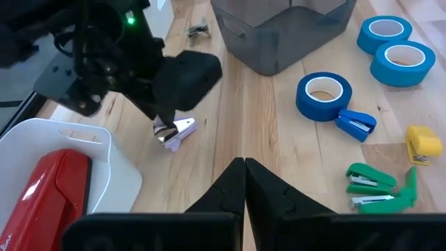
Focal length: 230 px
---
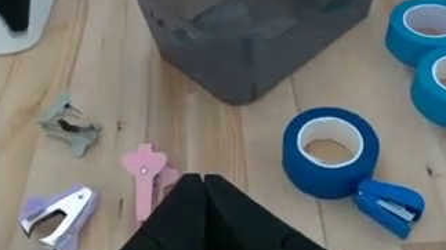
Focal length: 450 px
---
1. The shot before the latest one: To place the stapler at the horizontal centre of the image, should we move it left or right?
Left.
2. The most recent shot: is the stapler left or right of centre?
Right.
